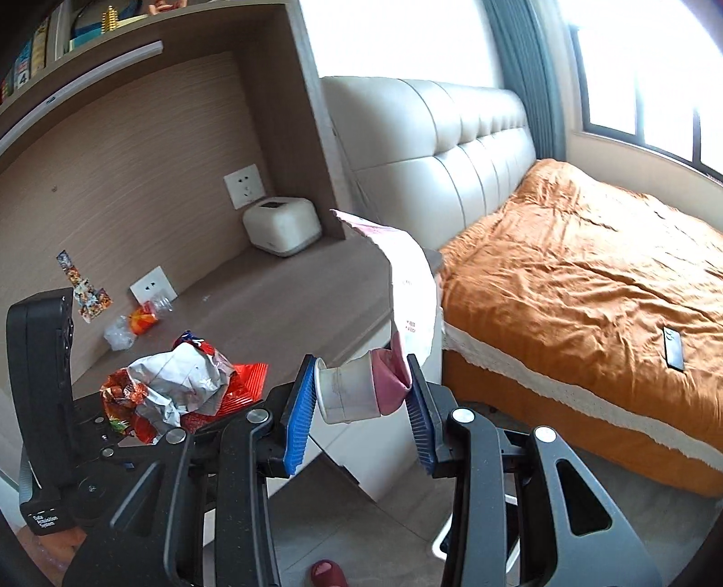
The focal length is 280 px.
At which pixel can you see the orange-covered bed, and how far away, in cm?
(588,270), 69.8 cm

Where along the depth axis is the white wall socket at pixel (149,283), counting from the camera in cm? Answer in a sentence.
Relative to the camera, the white wall socket at pixel (149,283) sits at a depth of 46.6 cm.

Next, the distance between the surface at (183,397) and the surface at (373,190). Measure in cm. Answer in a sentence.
From the surface at (183,397) to the surface at (373,190) it is 64.9 cm.

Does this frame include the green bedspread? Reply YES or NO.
NO

